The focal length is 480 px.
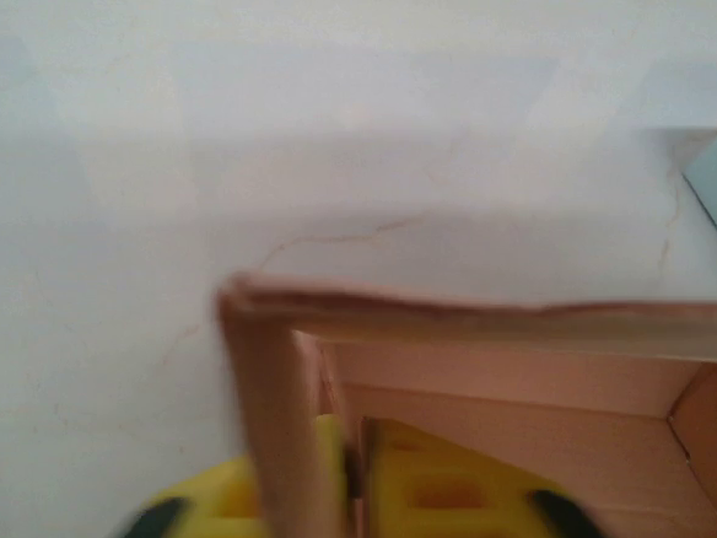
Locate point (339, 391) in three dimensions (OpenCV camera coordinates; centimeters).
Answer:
(-0.7, 4.3, 17.1)

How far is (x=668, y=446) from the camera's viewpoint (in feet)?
0.611

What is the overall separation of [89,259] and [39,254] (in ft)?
0.058

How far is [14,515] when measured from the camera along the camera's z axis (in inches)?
5.41

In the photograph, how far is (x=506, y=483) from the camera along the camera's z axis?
0.066 metres

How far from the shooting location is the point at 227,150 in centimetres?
22.1

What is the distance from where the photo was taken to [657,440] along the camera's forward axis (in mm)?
187

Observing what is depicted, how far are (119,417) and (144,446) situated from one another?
0.013 m

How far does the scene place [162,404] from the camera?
160mm

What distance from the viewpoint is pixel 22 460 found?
145mm

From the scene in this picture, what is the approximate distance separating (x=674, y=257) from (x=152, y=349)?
23.9 centimetres

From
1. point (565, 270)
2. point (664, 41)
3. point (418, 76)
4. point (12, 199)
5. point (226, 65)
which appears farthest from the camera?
point (664, 41)

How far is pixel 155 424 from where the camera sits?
156 millimetres

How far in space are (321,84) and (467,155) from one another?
0.086m

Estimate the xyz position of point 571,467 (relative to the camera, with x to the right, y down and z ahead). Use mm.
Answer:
(77, 72, 175)

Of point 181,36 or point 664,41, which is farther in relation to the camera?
point 664,41

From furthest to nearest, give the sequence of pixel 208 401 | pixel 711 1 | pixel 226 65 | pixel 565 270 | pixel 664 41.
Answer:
pixel 711 1
pixel 664 41
pixel 226 65
pixel 565 270
pixel 208 401

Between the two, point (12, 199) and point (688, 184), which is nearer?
point (12, 199)

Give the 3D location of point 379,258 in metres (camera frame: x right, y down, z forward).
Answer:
(0.009, -0.004, 0.205)

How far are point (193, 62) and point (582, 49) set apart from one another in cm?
24.8

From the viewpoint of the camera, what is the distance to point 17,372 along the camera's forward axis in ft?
0.515

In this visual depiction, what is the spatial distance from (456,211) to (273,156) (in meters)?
0.089

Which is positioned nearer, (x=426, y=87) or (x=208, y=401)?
(x=208, y=401)
